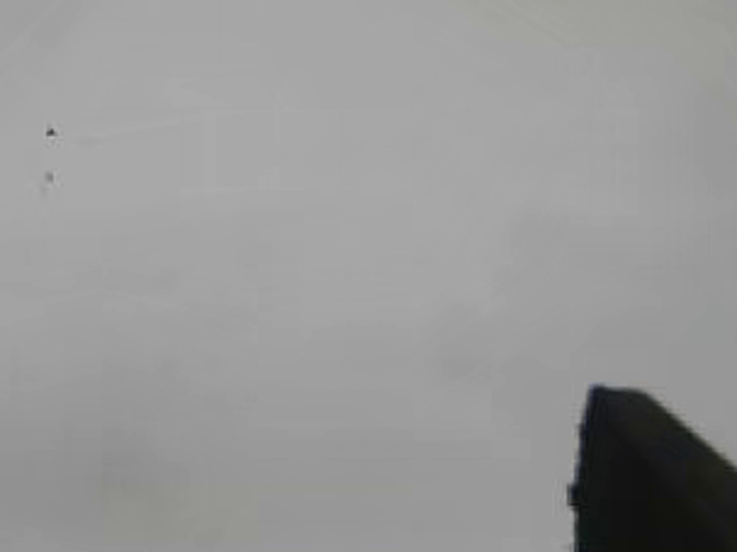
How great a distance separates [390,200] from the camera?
416 millimetres

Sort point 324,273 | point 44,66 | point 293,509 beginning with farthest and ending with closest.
point 44,66
point 324,273
point 293,509

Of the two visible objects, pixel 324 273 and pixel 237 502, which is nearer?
pixel 237 502

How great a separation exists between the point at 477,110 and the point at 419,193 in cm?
4.1

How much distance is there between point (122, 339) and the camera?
0.388 m

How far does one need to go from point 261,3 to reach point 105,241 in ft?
0.379

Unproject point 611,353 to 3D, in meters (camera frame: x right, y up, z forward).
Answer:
(0.073, -0.023, 0.388)

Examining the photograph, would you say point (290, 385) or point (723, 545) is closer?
point (723, 545)

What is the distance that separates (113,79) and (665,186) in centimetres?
19.4

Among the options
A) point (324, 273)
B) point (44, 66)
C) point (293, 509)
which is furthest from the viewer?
point (44, 66)

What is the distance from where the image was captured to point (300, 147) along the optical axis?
1.400 ft

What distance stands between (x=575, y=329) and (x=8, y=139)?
0.201 metres

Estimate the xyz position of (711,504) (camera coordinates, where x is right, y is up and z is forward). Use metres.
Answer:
(0.026, -0.017, 0.100)

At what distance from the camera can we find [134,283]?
0.398m

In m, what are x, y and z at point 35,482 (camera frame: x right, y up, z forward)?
(-0.097, -0.060, 0.364)

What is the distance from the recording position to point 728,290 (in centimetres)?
40.0

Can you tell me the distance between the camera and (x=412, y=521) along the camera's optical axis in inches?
14.19

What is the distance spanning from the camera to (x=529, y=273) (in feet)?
1.320

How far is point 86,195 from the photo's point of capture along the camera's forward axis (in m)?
0.415

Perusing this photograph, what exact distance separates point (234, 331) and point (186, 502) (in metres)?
0.056

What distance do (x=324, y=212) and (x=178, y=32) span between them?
3.80 inches

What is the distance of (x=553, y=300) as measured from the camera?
398 mm

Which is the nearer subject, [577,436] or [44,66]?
[577,436]
